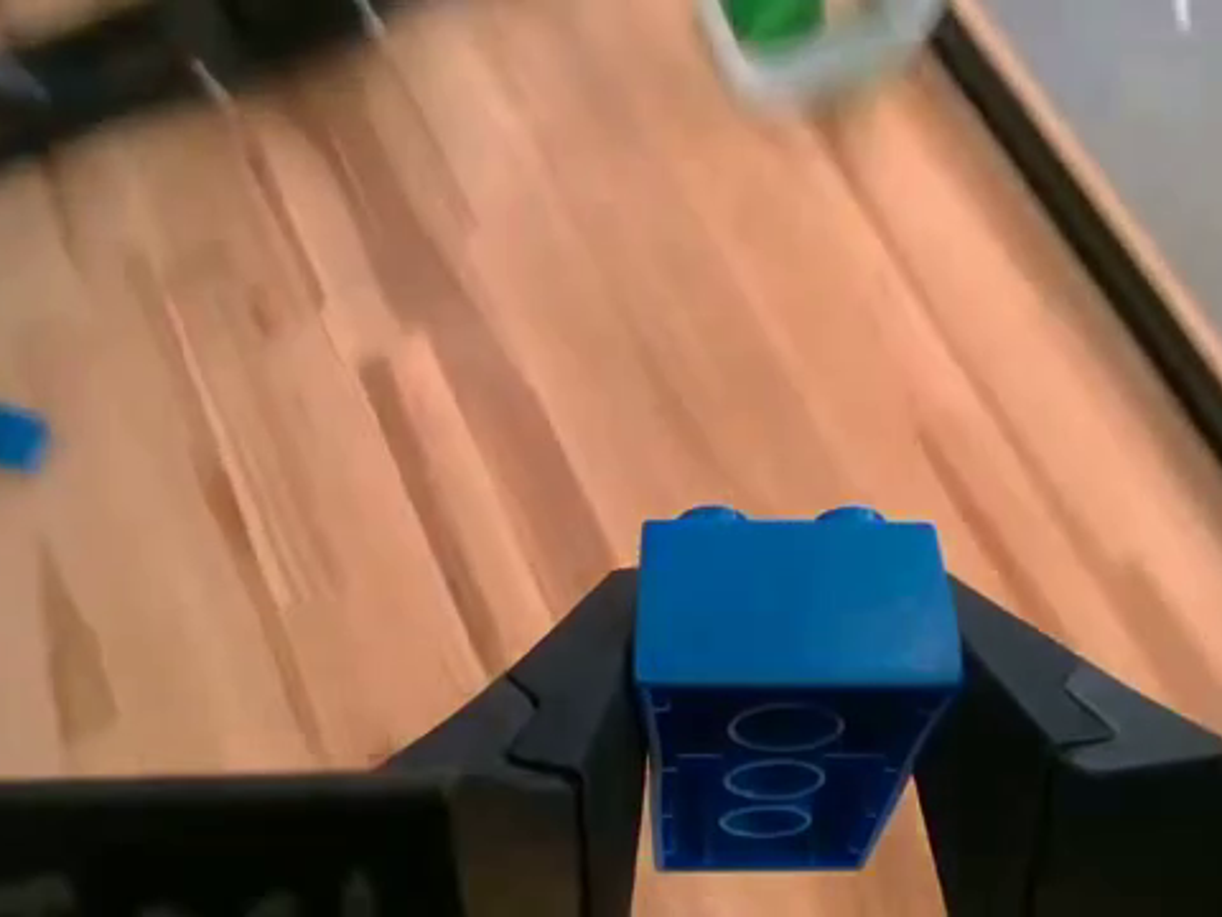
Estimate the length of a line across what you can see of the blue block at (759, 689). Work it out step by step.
Real span ≈ 3.0 cm
Opposite edges: (637, 689), (958, 689)
Apparent span = 958 − 637 = 321 px
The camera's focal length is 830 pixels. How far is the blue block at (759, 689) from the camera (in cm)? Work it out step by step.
Distance = focal length × real span ÷ apparent span = 830 × 3.0 ÷ 321 = 7.8 cm
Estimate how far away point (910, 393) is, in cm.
47.0
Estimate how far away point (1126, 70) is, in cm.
154.0
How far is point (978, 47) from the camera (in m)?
0.51
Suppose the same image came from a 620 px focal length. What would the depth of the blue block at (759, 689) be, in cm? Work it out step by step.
Distance = focal length × real span ÷ apparent span = 620 × 3.0 ÷ 321 = 5.8 cm
